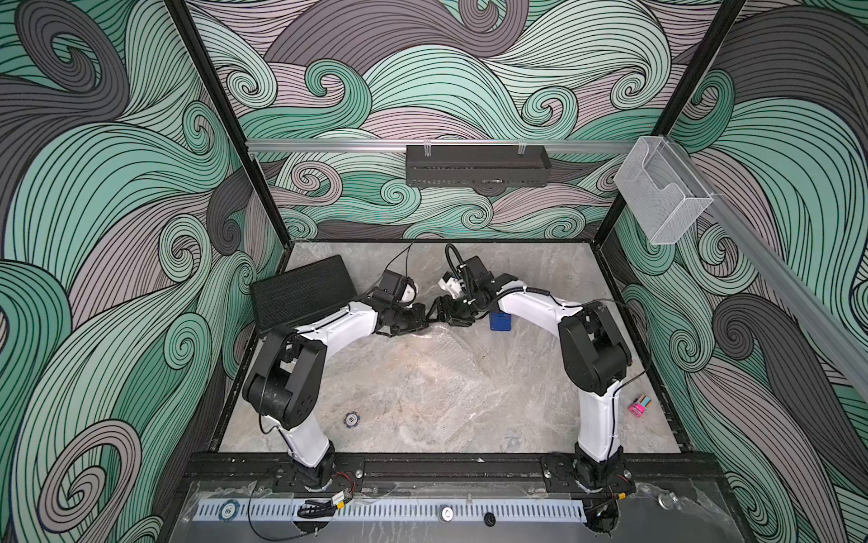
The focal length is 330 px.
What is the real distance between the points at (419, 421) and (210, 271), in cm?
66.5
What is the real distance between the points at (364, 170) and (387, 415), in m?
0.729
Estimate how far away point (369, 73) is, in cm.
84.4
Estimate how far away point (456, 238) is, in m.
1.290
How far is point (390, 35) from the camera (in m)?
0.785
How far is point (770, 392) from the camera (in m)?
0.655
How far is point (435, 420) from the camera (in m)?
0.831
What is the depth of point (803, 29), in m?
0.587
